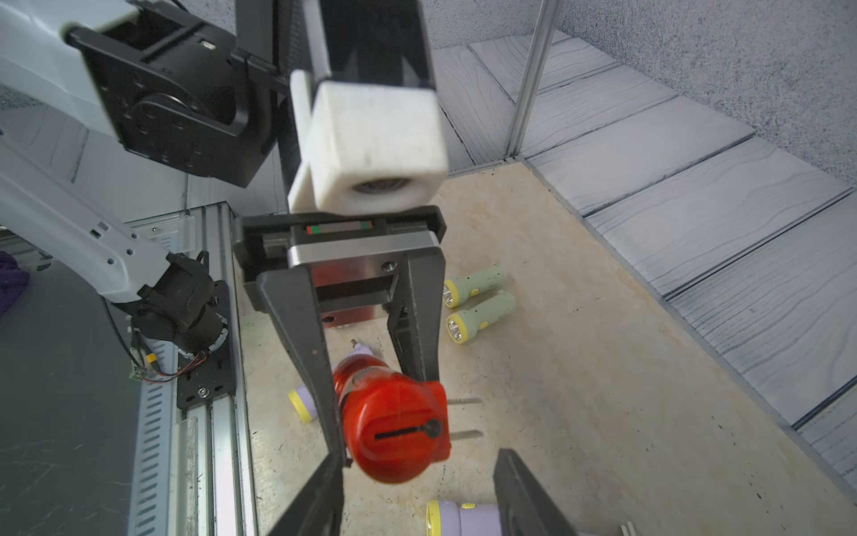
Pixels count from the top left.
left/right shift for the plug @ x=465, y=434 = 5 cm to the right
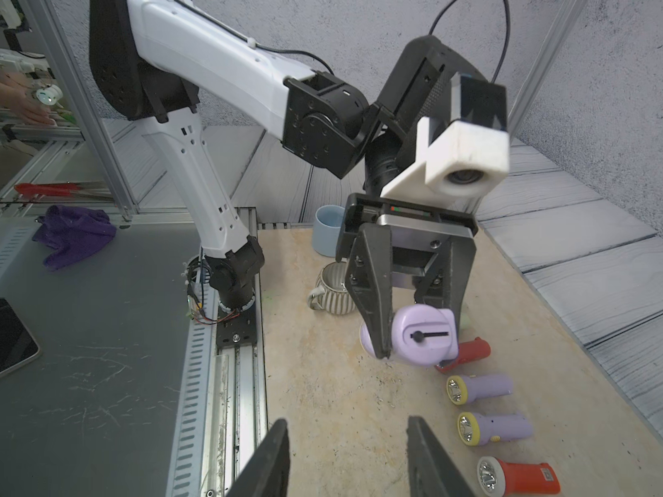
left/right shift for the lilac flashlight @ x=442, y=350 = 5 cm to the right
